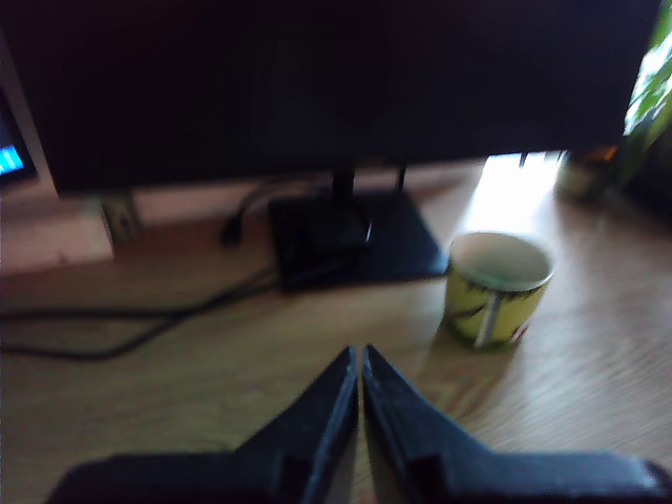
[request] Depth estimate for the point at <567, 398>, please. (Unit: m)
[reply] 0.371 metres or so.
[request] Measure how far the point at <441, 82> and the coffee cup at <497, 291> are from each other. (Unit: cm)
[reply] Around 18.7 centimetres.
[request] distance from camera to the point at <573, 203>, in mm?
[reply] Close to 618 millimetres.
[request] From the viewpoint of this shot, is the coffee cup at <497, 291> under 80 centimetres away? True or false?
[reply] True.
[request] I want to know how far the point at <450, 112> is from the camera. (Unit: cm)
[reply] Around 43.3 centimetres.
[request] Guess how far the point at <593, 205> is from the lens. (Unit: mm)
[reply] I'd estimate 617 millimetres.
